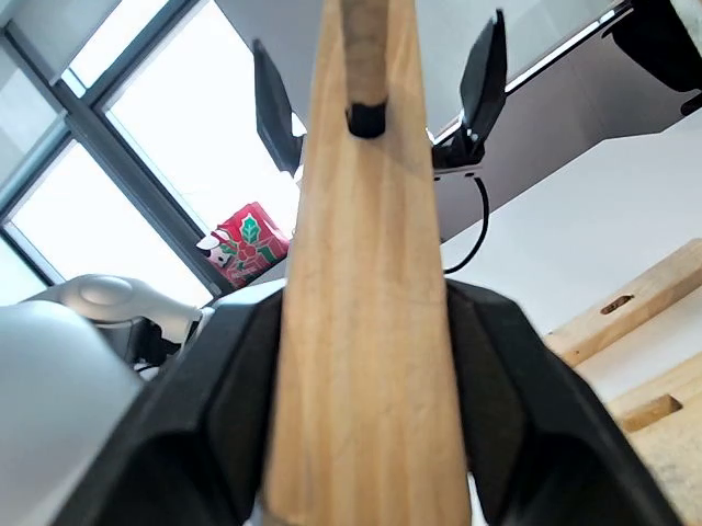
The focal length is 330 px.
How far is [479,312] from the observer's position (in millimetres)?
70

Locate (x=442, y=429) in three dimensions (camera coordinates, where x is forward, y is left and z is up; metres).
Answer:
(0.070, -0.018, -0.032)

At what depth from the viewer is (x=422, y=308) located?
82 millimetres

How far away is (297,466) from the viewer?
6.8cm

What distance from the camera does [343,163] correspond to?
0.335ft

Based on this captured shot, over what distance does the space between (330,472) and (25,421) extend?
22.3 centimetres

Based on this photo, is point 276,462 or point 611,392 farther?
point 611,392

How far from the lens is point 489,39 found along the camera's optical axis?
130mm

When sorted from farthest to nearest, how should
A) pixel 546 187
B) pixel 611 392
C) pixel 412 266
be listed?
pixel 546 187 > pixel 611 392 > pixel 412 266

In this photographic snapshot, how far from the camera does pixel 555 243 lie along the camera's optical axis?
1.699ft

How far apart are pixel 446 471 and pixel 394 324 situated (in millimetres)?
32

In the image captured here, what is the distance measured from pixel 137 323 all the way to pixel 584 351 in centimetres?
40.2

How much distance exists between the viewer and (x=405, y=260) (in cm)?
8.8

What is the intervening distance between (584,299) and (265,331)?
15.86 inches

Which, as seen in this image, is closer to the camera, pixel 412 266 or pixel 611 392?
pixel 412 266

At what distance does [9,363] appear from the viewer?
0.199m

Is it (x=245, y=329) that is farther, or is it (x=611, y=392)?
(x=611, y=392)

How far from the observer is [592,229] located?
1.602 feet

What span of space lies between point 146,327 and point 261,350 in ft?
0.974

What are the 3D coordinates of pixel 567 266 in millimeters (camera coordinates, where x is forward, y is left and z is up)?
(444, -282, 17)

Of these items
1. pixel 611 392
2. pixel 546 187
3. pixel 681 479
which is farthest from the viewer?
pixel 546 187

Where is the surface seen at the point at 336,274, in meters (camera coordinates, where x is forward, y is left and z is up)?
(0.086, 0.005, 0.001)

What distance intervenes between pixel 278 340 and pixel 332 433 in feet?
0.085
